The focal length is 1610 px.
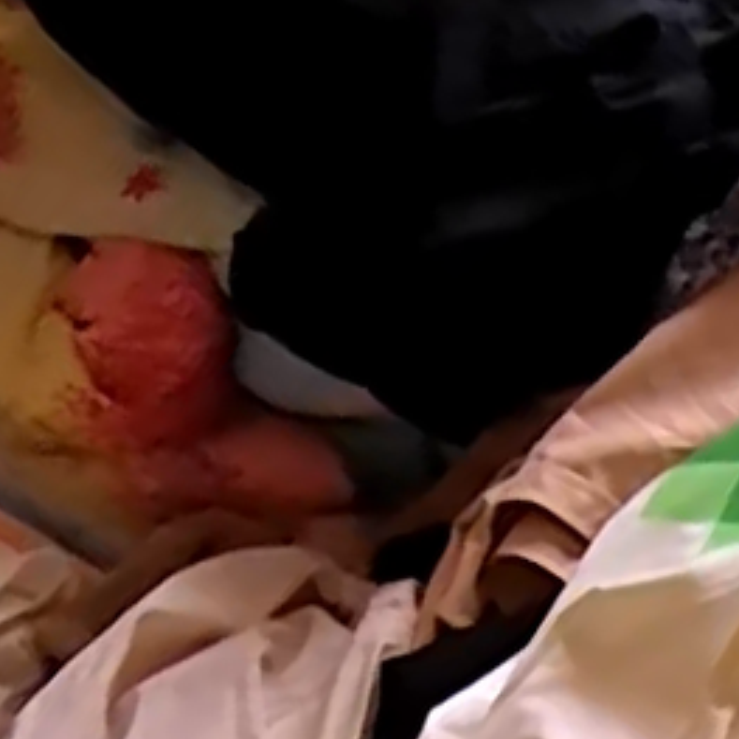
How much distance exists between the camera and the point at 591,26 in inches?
35.40

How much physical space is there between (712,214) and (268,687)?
0.32 metres

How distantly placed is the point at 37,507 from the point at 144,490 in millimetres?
91

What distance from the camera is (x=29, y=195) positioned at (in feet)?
3.22

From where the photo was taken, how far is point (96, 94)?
3.066ft

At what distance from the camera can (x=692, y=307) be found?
80.4cm

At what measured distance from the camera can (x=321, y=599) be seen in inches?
33.05

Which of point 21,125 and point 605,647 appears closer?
point 605,647

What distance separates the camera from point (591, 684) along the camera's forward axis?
0.64 meters

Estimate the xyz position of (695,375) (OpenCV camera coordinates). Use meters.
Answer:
(0.161, 0.003, 0.790)

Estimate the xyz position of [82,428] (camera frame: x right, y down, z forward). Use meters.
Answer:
(-0.161, 0.034, 0.925)

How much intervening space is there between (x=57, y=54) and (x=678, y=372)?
402mm

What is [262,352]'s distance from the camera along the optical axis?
92.1cm

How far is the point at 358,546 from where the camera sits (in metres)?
0.89

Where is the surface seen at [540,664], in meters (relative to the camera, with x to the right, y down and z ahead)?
(0.072, 0.123, 0.666)

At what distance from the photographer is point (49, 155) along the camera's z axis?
0.97 metres

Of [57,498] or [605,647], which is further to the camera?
[57,498]

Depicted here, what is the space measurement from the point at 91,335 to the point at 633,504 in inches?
14.34

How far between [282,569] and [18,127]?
0.32 m

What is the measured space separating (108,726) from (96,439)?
218 millimetres
